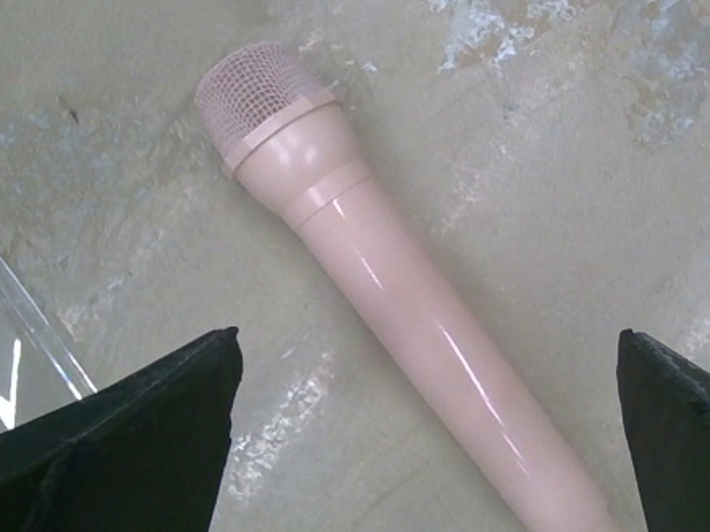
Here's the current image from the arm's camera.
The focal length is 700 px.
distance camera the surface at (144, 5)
Around 29.4 cm
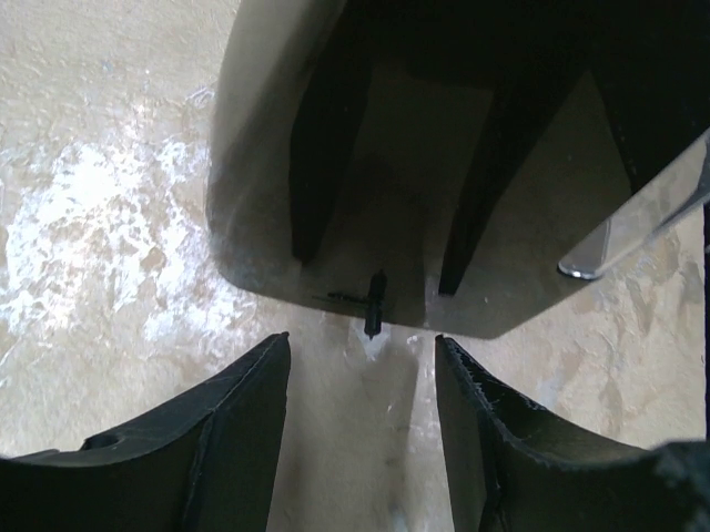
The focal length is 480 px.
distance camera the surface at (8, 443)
Around 13.7 cm
